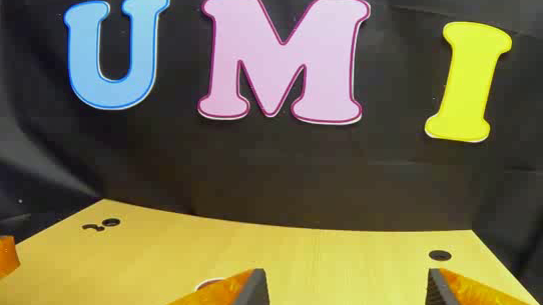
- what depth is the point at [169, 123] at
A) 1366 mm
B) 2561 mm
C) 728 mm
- C)
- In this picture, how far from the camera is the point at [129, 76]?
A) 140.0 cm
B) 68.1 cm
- B)
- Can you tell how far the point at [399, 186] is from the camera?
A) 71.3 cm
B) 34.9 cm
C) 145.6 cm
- A)
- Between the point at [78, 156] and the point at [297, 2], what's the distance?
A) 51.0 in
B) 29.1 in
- B)
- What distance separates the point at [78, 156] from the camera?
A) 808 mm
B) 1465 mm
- A)
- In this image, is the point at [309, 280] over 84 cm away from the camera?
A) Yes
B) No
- B)
